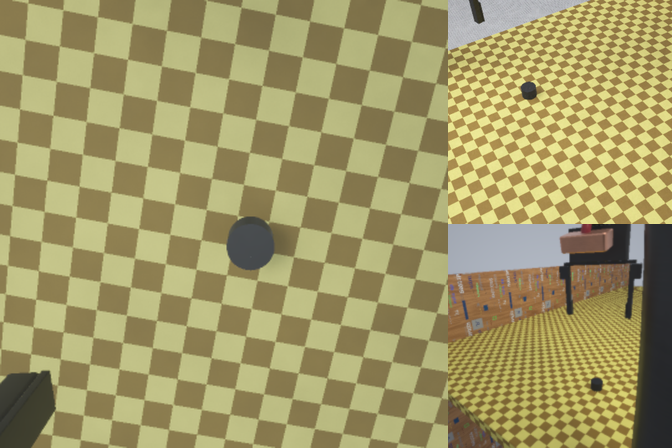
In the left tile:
### Along the approach axis only, how far from the fingertips to the cap located at <250, 243>?
around 16 cm

